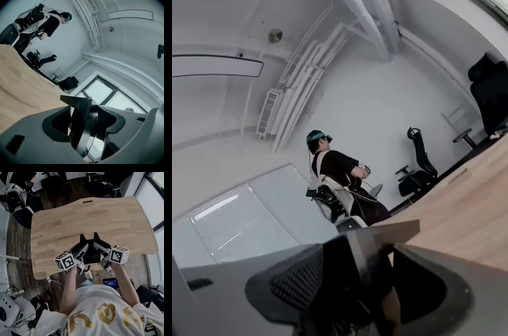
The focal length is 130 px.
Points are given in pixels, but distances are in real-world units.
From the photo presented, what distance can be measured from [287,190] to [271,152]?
91.7 cm

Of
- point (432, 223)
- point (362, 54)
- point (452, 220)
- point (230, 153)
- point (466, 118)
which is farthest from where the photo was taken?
point (230, 153)

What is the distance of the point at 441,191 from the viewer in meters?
0.498

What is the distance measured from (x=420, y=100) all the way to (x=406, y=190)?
1.325 m

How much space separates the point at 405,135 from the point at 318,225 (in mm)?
2127

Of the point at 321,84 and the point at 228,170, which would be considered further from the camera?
the point at 321,84

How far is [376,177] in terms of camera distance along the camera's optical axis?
227.8 cm

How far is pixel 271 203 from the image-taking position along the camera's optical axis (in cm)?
214.1

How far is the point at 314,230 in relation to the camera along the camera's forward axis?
224.4 cm

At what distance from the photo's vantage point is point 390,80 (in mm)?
1791

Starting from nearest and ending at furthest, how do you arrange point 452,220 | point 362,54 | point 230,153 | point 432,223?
point 452,220, point 432,223, point 362,54, point 230,153

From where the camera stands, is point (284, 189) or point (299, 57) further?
point (284, 189)

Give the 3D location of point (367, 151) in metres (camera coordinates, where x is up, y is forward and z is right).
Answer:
(0.277, 2.265, 0.452)

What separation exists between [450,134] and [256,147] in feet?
11.284

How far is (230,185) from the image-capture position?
1.934 m

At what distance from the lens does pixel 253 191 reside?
2108mm

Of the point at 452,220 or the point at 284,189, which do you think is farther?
the point at 284,189

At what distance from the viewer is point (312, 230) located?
2.229 metres

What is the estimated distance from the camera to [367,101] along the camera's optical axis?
206.1cm

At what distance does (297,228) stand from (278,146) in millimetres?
1686

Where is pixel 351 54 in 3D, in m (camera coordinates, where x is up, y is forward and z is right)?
(1.917, 1.939, 0.151)

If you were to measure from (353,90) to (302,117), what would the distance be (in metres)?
1.201

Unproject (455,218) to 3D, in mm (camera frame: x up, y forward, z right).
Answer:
(-152, 312, 350)
